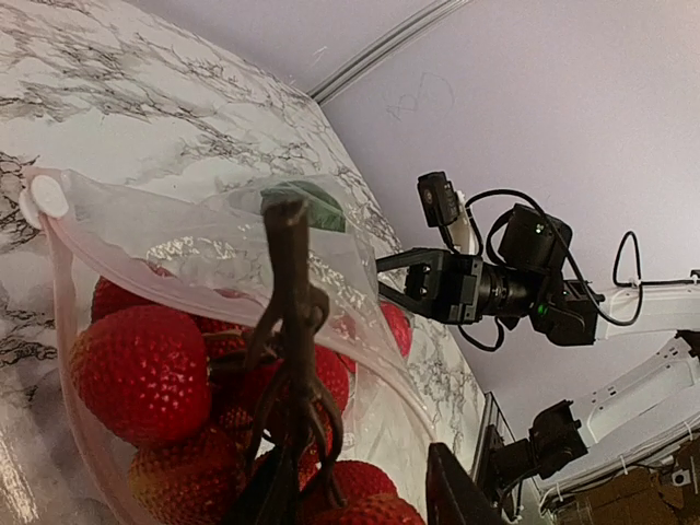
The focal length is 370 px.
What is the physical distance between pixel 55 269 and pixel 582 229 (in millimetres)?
727

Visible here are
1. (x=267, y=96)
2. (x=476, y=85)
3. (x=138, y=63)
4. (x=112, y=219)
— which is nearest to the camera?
(x=112, y=219)

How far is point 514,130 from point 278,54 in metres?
0.462

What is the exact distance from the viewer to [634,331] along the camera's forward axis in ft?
1.122

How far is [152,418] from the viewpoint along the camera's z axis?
0.071 metres

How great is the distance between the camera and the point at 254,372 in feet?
0.310

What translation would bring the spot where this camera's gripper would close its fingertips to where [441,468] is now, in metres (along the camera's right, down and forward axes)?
(0.019, -0.006, -0.016)

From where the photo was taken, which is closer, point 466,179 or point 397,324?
point 397,324

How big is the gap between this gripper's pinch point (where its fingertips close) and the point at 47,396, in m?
0.138

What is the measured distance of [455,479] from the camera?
0.071 m

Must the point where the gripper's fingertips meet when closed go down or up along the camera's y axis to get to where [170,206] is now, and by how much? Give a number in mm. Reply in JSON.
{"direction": "up", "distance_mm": 98}

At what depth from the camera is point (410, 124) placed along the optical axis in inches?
27.69

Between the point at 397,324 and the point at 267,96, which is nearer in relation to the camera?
the point at 397,324

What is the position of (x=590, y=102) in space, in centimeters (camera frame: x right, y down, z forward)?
(44.6, -32.0, 55.9)

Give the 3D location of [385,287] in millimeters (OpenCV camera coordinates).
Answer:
(27, 16, 343)

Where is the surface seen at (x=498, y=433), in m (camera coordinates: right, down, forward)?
(0.248, 0.287, 0.571)

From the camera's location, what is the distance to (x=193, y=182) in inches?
10.87

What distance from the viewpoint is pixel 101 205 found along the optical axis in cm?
18.0

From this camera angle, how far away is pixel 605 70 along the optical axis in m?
0.536

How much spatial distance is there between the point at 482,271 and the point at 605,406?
0.278 meters

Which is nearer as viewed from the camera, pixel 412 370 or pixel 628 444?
pixel 412 370

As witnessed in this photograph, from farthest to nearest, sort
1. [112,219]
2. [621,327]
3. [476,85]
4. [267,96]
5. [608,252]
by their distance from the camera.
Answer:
1. [476,85]
2. [608,252]
3. [267,96]
4. [621,327]
5. [112,219]

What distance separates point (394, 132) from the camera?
718 millimetres

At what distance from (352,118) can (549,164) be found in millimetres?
416

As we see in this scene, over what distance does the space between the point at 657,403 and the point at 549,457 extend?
168 millimetres

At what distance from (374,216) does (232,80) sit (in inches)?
12.87

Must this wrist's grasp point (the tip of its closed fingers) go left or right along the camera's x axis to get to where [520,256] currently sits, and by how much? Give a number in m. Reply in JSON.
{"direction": "right", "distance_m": 0.171}
